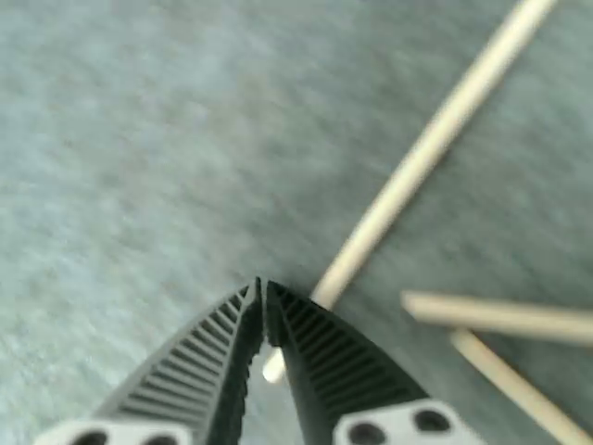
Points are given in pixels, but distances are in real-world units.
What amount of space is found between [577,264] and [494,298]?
0.019 metres

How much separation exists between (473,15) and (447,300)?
0.068m

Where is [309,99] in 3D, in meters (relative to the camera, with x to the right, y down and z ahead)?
(0.004, -0.033, 0.110)

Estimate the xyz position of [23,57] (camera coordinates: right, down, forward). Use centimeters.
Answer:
(-9.0, -5.5, 13.8)

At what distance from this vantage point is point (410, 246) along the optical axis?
10.6 centimetres

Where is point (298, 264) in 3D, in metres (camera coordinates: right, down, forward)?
(0.001, 0.011, 0.115)

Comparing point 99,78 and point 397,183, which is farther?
point 99,78

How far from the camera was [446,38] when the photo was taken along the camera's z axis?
99 mm

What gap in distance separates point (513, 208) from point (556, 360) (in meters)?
0.037

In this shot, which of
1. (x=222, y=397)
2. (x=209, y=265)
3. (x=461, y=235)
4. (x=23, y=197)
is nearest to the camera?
(x=222, y=397)

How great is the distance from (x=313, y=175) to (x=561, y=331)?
0.069 metres

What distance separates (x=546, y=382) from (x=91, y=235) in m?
0.135

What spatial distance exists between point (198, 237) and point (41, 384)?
0.278 ft

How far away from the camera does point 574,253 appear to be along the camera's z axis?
95 mm

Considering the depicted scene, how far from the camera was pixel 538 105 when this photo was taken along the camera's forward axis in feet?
0.310

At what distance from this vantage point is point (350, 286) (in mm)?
113

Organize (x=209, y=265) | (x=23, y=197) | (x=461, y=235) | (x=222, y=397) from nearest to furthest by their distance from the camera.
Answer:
(x=222, y=397) → (x=461, y=235) → (x=209, y=265) → (x=23, y=197)

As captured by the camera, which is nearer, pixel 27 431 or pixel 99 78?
pixel 99 78

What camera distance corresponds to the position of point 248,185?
118 mm

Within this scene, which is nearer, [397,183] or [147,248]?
[397,183]

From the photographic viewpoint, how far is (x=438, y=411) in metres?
0.069

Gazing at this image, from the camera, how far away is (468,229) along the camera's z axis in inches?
3.99

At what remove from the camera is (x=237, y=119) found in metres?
0.117
